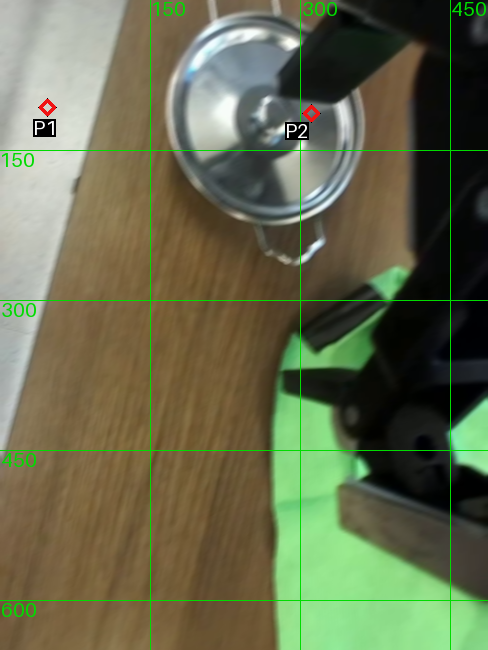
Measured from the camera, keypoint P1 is 90.7 centimeters away.
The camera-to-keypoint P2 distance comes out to 26.6 centimeters.
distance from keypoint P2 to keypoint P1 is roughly 80.7 centimeters
